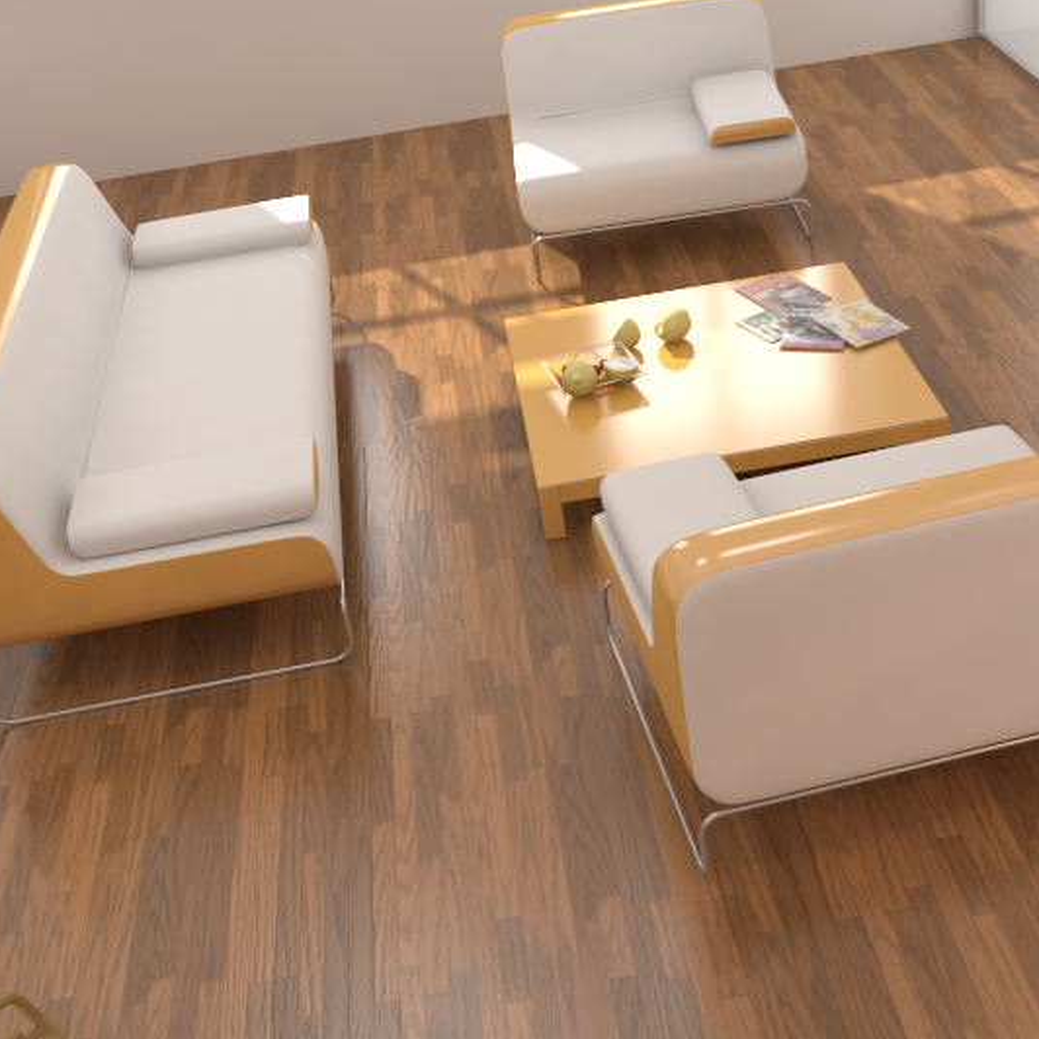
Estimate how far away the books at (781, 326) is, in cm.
473.2
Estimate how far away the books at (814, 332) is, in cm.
464.7
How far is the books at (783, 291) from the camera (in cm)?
488.1
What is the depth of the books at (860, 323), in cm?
463.2
